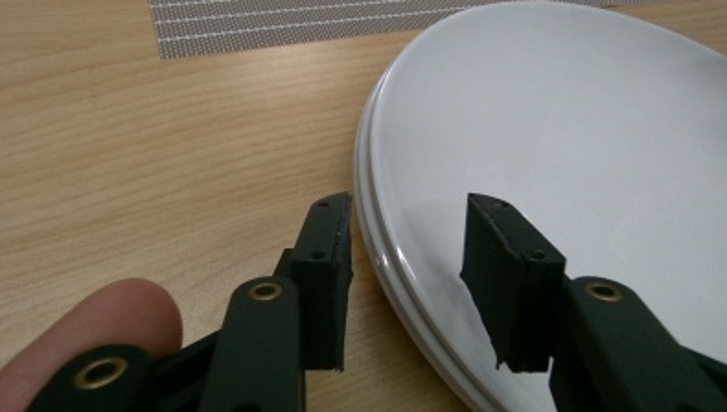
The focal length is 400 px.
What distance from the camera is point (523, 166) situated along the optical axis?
161 mm

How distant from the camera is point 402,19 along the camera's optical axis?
21.2 cm

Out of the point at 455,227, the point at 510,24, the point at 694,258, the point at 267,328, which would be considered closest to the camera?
the point at 267,328

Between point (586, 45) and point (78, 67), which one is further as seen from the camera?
point (586, 45)

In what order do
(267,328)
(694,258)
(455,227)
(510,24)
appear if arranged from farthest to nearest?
(510,24) → (694,258) → (455,227) → (267,328)

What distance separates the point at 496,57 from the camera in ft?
0.57

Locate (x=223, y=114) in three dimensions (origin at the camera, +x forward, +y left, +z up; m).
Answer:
(0.162, 0.056, 0.037)

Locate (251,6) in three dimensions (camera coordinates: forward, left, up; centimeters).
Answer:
(19.9, 5.6, 10.0)

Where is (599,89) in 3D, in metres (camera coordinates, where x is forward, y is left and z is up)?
(0.184, -0.111, 0.055)

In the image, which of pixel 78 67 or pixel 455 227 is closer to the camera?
pixel 455 227

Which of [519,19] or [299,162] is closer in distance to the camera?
[299,162]

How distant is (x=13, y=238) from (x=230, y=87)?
9.1 centimetres

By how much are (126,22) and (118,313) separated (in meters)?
0.17

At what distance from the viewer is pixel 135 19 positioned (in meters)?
0.18

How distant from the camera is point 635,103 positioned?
184mm

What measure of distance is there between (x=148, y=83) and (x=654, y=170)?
219mm

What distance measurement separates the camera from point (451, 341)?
0.299ft

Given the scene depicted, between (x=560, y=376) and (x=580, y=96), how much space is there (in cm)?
15.5

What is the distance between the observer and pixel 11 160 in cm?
13.8

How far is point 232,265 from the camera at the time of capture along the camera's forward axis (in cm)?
13.0

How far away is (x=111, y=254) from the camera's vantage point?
0.13 m

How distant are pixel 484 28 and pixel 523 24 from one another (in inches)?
0.87

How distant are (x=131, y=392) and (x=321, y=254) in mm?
36
